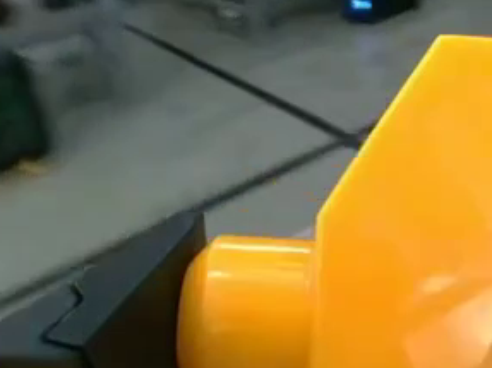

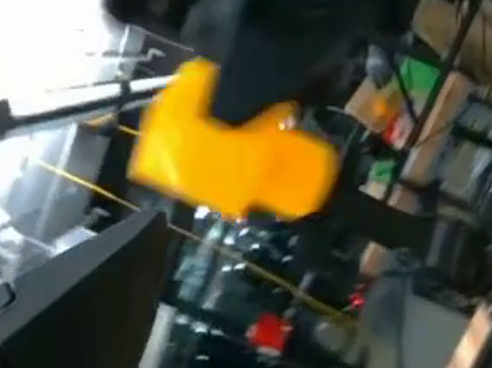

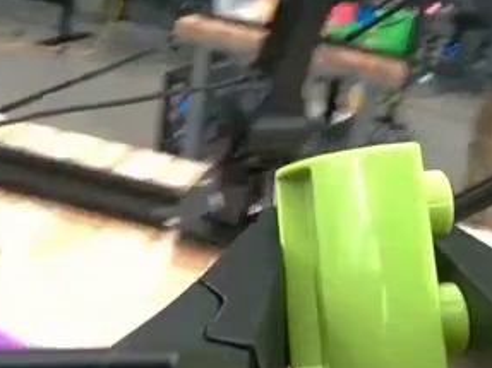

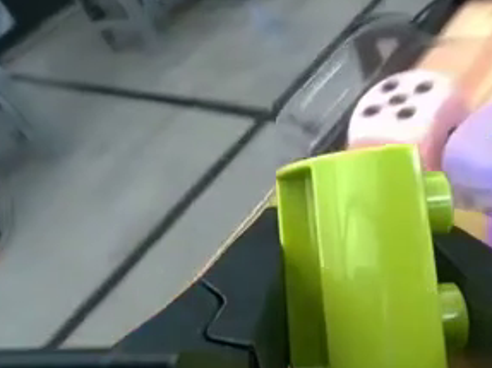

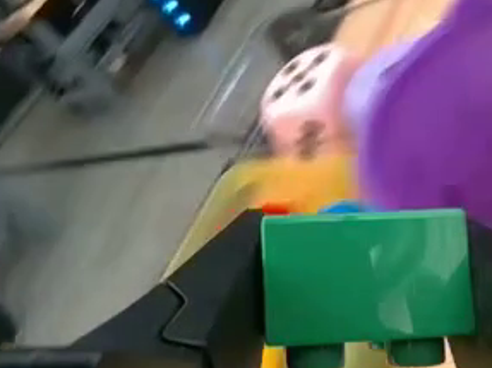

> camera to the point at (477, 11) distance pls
0.3 m
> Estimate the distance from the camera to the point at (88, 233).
2.9 m
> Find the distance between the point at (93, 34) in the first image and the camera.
3.0 m
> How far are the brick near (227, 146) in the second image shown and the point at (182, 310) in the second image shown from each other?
4.9 m
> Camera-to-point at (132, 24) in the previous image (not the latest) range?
3.5 m
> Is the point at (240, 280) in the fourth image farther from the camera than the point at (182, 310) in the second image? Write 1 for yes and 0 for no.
0
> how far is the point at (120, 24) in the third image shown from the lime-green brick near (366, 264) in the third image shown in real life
4.9 m
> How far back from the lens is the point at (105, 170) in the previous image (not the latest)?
2.8 m
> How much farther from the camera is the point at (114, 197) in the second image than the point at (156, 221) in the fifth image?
2.5 m
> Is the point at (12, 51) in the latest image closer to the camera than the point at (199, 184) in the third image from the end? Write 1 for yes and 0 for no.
0
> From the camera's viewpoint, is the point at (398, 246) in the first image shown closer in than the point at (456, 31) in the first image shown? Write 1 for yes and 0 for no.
1
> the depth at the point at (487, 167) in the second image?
2.9 m
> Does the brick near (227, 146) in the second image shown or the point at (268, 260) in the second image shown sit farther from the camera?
the point at (268, 260) in the second image shown
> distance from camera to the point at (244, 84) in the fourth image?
2.7 m
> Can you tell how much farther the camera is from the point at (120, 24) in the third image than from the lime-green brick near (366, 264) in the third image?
4.6 m
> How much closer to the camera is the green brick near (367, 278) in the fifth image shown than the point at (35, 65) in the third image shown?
3.7 m
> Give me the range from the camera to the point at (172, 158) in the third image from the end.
0.8 m
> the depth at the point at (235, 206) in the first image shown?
2.0 m
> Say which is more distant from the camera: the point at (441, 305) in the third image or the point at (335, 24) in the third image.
the point at (335, 24) in the third image
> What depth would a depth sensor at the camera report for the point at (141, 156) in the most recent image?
3.1 m
